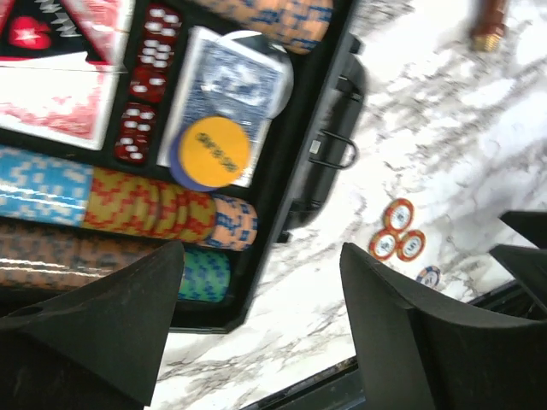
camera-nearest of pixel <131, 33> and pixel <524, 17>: pixel <131, 33>
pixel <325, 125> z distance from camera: 0.29 m
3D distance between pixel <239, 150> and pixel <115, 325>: 0.16 m
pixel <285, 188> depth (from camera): 0.24 m
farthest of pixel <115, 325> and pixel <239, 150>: pixel <239, 150>
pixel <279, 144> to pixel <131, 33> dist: 0.11 m
